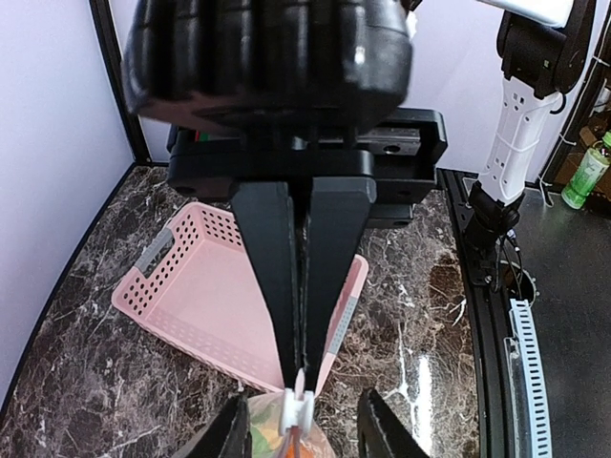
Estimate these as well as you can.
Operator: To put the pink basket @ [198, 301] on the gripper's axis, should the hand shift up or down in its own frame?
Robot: down
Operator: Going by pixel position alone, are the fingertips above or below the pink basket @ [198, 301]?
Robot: below
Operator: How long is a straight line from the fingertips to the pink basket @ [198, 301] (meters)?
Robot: 0.416
